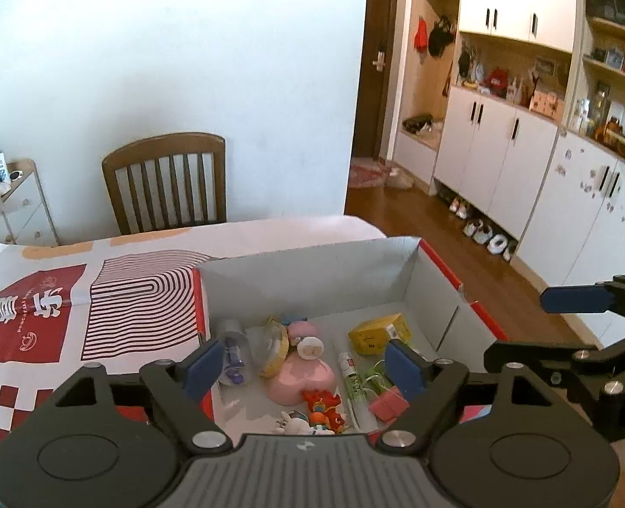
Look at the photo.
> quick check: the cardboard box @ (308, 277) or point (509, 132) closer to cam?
cardboard box @ (308, 277)
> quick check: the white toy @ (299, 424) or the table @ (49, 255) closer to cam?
white toy
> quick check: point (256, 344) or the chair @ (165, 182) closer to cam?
point (256, 344)
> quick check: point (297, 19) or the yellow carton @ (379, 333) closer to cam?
yellow carton @ (379, 333)
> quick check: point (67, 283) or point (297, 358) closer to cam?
point (297, 358)
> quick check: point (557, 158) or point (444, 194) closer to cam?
point (557, 158)
